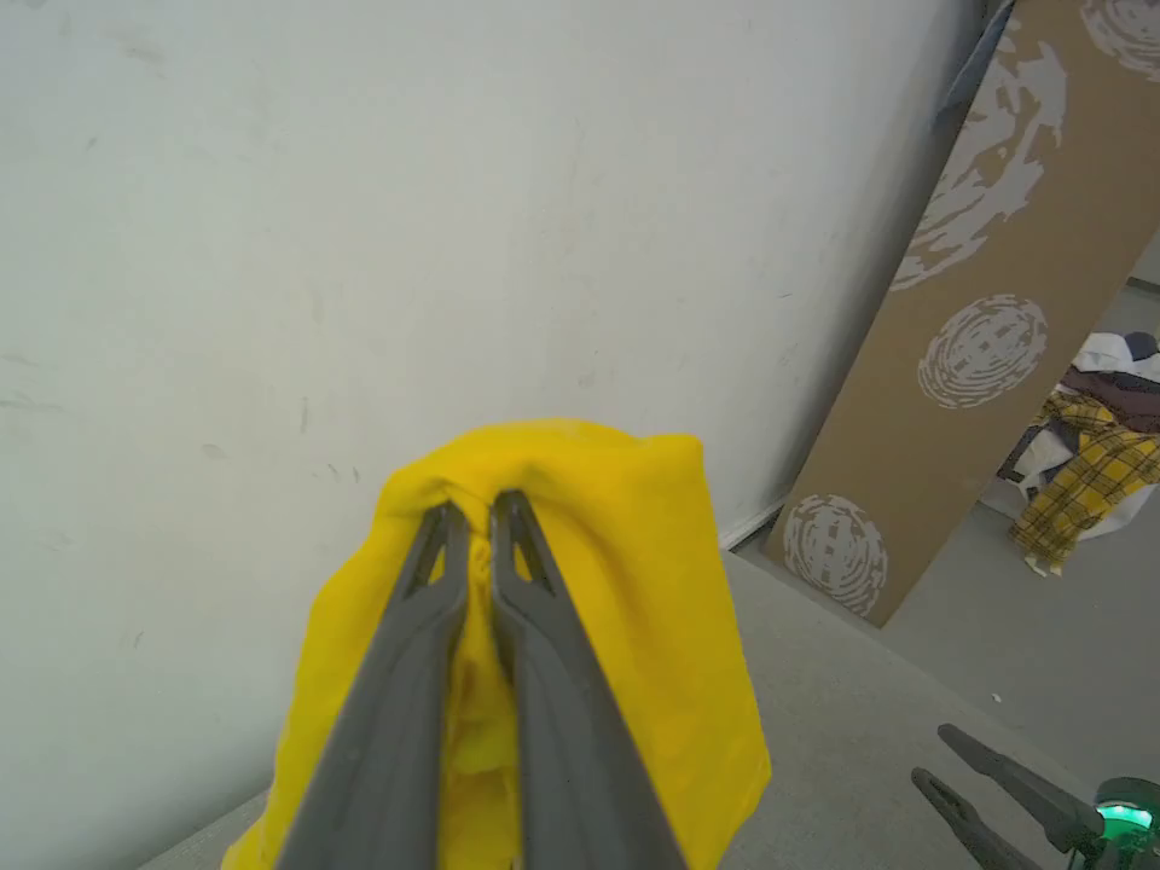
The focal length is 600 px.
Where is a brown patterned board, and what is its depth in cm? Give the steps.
Pixel: (985, 313)
Edge pixels: (922, 220), (1092, 327)
Span in the image = √((1092 - 922)² + (327 - 220)²) = 201 px
Physical span ≈ 22.5 cm
Depth = focal length × physical span / span in the image = 600 × 22.5 / 201 = 67.2 cm
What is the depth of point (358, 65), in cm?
30.0
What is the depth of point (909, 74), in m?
0.64
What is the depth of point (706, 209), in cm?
53.3
